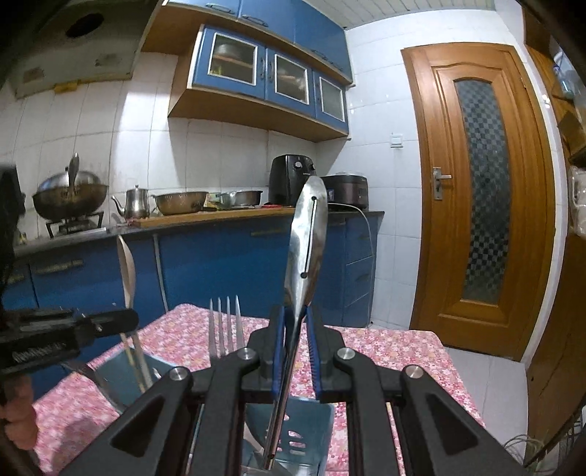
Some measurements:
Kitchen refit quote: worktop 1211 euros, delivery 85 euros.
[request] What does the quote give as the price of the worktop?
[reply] The worktop is priced at 1211 euros.
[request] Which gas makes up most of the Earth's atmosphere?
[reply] Nitrogen makes up most of the Earth's atmosphere.
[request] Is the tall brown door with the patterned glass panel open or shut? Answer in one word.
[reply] Shut
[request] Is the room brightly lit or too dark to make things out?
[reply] The room is lit well enough to make things out clearly.
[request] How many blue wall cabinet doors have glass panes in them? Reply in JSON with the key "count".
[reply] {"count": 3}
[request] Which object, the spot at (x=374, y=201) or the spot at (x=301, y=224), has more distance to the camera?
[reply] spot at (x=374, y=201)
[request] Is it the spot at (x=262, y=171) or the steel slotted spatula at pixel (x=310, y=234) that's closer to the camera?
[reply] steel slotted spatula at pixel (x=310, y=234)
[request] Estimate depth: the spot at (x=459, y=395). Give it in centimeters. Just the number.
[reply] 18.9
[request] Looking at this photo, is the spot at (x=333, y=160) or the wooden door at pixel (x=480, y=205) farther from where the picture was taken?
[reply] spot at (x=333, y=160)
